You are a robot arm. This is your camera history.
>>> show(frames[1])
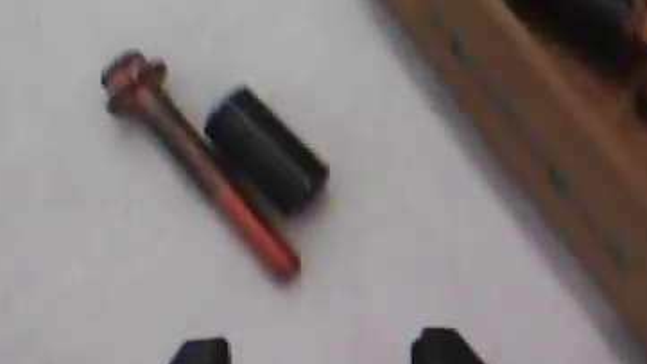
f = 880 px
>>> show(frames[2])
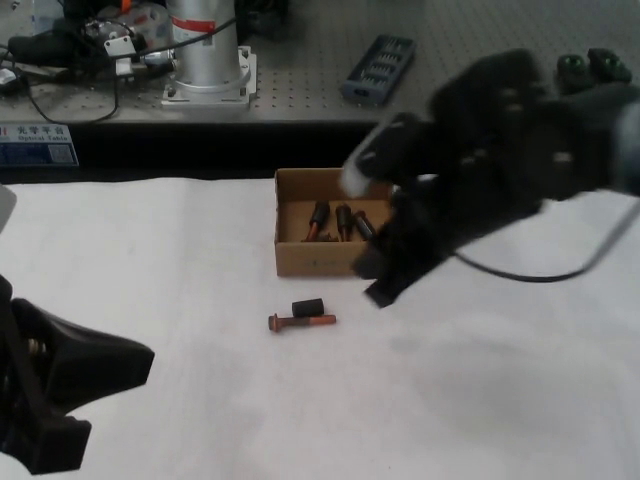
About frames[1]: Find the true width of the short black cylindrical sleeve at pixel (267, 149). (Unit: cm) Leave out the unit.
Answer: 1.7
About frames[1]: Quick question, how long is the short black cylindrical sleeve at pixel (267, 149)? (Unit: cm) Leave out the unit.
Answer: 3.7
